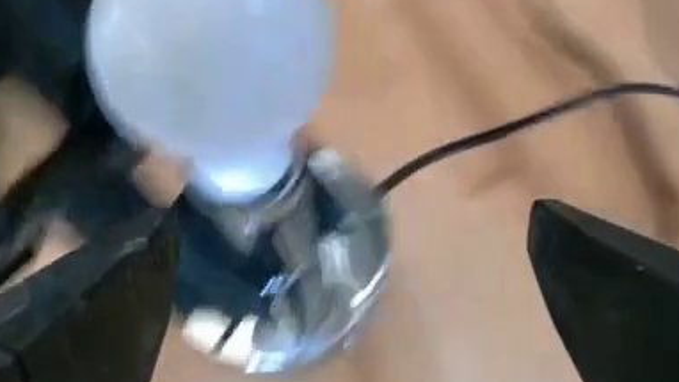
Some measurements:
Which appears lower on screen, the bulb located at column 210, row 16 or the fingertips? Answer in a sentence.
The fingertips are lower in the image.

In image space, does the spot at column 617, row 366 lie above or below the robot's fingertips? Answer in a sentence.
The spot at column 617, row 366 appears below the robot's fingertips in the shot.

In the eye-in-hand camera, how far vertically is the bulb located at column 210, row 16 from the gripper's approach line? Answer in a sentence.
For the arm to point straight at the bulb located at column 210, row 16, its up/down shift in the gripper's own frame is 1.4 inches up.

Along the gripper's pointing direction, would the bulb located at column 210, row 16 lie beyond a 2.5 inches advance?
No

